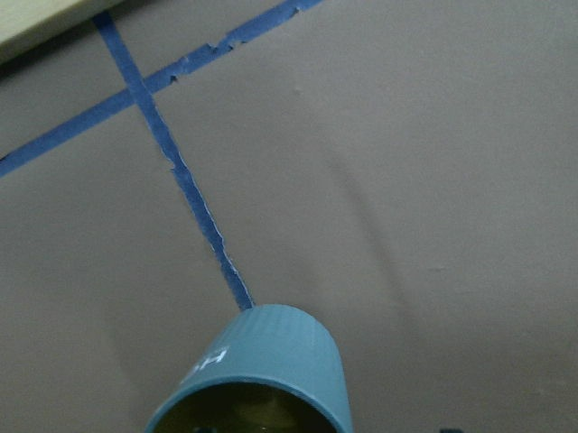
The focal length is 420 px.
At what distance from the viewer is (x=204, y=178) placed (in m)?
0.237

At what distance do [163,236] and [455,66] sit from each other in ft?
0.615

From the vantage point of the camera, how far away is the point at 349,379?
0.793 feet

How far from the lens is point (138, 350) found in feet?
0.814

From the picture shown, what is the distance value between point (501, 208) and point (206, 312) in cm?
17.6

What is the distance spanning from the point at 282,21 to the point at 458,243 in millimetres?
156

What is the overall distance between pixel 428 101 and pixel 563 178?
8.4 cm

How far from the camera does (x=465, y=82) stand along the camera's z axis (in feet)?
0.740

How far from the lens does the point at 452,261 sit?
23.3 cm

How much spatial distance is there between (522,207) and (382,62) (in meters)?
0.111

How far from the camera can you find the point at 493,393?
0.236 m

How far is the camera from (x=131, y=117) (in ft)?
0.775

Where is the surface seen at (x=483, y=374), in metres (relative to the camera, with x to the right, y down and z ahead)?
(0.110, 0.091, 0.236)

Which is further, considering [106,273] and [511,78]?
[106,273]

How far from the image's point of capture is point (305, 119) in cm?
23.2

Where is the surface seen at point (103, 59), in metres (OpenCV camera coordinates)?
(-0.105, -0.088, 0.234)

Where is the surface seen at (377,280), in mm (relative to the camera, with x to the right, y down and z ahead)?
(50, 37, 237)

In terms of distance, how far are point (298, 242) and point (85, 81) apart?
151 millimetres

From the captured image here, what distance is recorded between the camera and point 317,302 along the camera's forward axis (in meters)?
0.240
